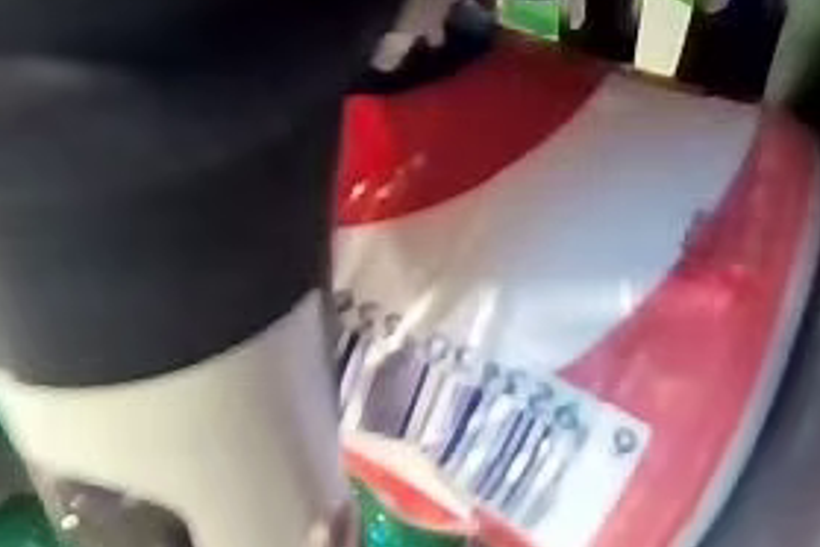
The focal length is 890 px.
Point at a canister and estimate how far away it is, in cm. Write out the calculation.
Position in the image: (568, 304)
Edges: (483, 542), (616, 69)
Apparent size = √((616 - 483)² + (542 - 69)²) = 491 px
Actual size ≈ 5.1 cm
Distance = focal length × actual size / apparent size = 890 × 5.1 / 491 = 9.2 cm
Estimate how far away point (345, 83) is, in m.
0.06
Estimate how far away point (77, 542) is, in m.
0.08
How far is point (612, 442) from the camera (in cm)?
8.3
